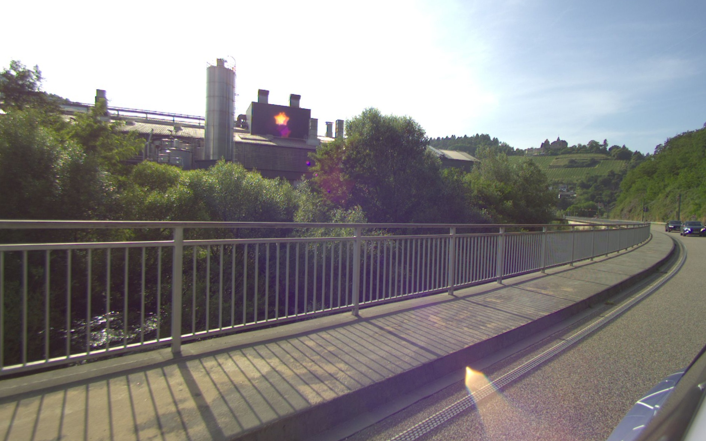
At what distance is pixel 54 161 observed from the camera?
1836 centimetres

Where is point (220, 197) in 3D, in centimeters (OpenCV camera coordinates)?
(-853, -139, 2393)

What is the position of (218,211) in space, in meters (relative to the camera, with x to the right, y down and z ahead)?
(-8.46, -0.54, 23.35)

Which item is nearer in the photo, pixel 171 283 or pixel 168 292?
pixel 168 292

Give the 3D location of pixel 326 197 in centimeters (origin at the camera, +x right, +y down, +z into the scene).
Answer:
(-239, -196, 3376)

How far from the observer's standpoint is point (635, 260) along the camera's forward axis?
12.8 m

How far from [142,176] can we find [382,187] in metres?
20.0

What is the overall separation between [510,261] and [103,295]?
2161 cm

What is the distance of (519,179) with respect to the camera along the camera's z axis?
68.7 m

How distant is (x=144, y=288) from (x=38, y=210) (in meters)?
6.99

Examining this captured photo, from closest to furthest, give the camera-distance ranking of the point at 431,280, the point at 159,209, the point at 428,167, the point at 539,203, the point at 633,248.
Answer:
the point at 633,248, the point at 159,209, the point at 431,280, the point at 428,167, the point at 539,203

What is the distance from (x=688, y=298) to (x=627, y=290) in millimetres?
1083

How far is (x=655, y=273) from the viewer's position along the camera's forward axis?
1144 centimetres

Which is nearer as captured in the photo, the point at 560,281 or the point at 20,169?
the point at 560,281

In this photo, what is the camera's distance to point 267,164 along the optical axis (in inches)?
2579

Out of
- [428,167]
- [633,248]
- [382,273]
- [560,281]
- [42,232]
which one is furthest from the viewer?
[428,167]

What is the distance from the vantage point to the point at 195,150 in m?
58.0

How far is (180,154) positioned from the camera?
1992 inches

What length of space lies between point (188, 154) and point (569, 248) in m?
51.3

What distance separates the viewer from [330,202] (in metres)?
34.8

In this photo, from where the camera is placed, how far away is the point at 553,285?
767 cm

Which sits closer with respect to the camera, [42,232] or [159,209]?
[42,232]

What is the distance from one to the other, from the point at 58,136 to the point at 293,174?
155 feet
